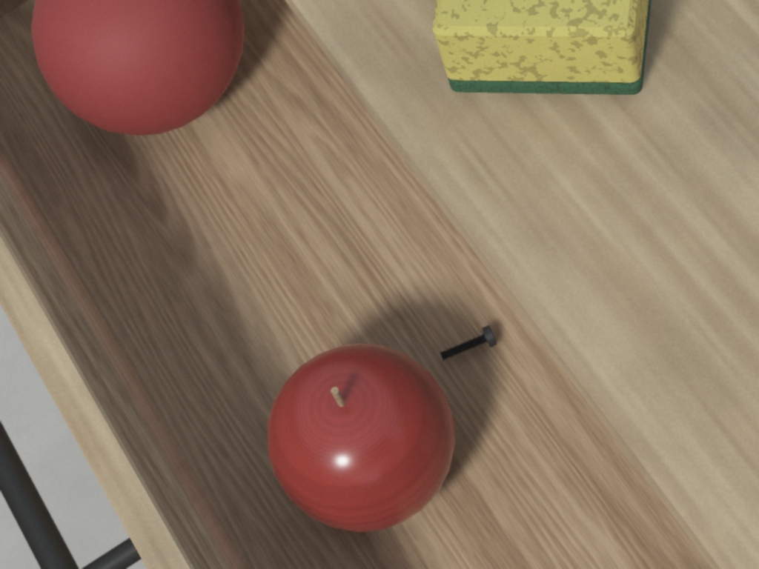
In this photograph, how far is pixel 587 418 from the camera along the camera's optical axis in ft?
1.999

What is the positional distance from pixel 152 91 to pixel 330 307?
103 mm

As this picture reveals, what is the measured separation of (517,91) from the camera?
1.815 feet

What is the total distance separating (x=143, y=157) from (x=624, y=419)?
10.68 inches

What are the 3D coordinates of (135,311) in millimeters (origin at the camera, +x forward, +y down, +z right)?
(666, 10, -92)

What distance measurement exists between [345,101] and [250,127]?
39 mm

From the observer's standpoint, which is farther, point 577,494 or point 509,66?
point 577,494

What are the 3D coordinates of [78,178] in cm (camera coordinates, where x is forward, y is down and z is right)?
(69.9, -4.2, -11.9)

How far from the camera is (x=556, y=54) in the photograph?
531mm

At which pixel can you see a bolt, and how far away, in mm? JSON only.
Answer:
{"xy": [471, 344], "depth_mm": 626}

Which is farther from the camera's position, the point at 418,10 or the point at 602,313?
the point at 418,10

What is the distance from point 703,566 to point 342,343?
15.2 cm

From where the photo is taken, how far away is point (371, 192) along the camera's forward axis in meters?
0.669

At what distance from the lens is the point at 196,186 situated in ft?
2.251

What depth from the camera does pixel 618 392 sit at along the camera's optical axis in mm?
503

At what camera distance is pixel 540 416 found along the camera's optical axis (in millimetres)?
613

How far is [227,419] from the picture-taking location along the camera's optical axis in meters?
0.637

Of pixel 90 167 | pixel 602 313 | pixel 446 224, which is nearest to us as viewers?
pixel 602 313
